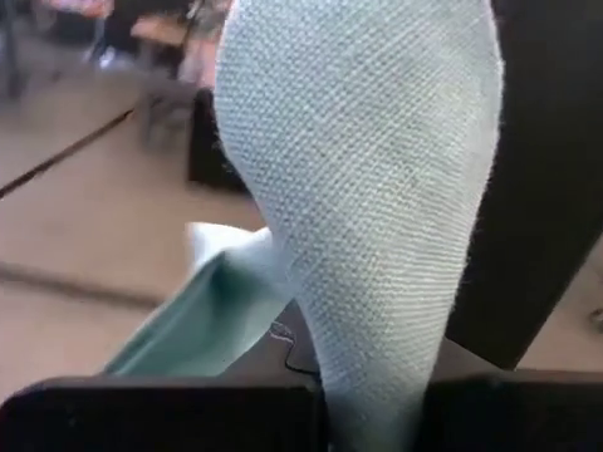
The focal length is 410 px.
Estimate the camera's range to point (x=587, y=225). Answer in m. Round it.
1.1 metres.

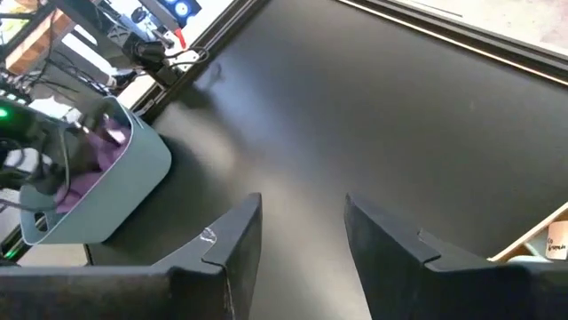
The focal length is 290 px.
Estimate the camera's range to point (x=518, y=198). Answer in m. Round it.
0.3 metres.

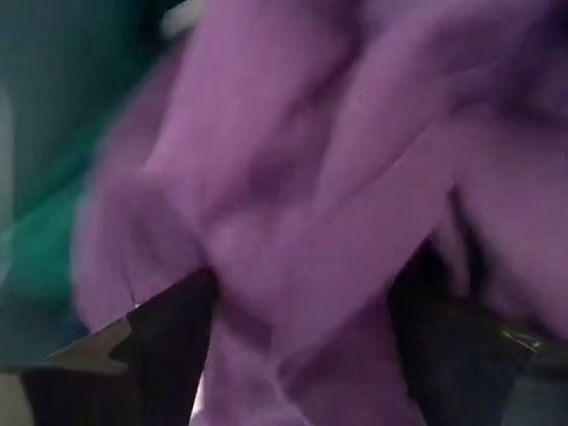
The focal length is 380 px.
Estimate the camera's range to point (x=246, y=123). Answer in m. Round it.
0.1 metres.

